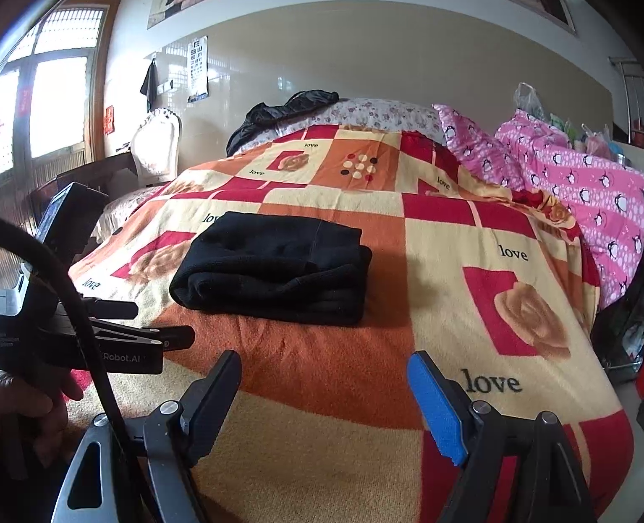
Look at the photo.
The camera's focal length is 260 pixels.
Estimate the camera's range to point [302, 354]. Roughly is fine.
198 mm
which is deeper point [123, 134] or point [439, 418]
Point [123, 134]
Which is nearer to us in this shot, point [115, 297] or point [171, 425]?
Point [171, 425]
Report the depth value at point [265, 274]. Roughly is fine.
228 mm
Quick sanity check: point [485, 354] more than 400 mm out from the camera?
Nope
